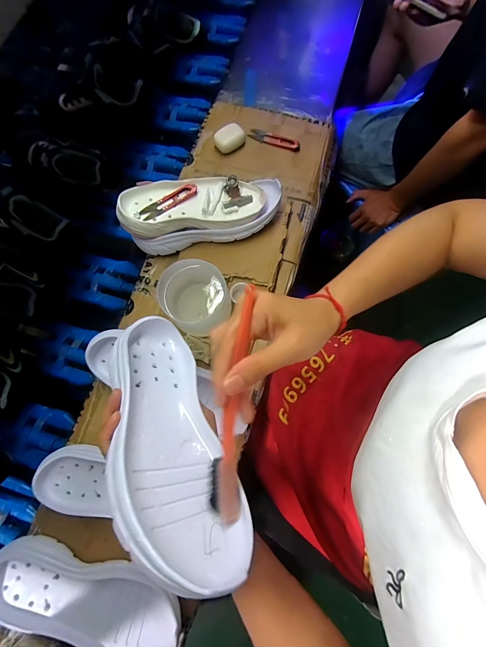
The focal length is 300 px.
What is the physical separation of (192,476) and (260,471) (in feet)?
0.993

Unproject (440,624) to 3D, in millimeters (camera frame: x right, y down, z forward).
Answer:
(111, 168, 169)

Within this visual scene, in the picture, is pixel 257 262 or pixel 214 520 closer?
pixel 214 520

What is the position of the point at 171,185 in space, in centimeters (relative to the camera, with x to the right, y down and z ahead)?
(-11.4, -21.9, 48.0)

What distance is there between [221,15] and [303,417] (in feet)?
3.223

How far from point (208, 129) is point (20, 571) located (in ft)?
2.507

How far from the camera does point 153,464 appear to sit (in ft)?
0.783

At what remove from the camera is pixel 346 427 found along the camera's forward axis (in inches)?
16.68

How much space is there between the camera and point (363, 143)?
729mm

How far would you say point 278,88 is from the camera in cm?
64.5

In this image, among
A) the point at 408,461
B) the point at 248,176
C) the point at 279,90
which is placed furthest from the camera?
the point at 279,90

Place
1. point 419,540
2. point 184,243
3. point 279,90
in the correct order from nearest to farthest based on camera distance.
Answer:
point 419,540, point 184,243, point 279,90

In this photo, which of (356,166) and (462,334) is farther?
(356,166)

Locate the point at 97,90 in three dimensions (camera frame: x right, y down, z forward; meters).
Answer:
(-0.287, -0.461, 0.595)

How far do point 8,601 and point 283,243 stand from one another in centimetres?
60.2

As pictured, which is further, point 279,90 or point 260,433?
point 279,90

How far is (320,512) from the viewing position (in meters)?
0.413

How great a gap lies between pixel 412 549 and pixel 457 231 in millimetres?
285

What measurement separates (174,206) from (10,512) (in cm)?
53.1

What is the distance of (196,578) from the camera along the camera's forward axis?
0.180 m

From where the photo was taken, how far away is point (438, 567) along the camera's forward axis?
0.186m

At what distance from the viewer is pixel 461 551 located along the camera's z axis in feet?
0.607

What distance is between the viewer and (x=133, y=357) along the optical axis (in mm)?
310
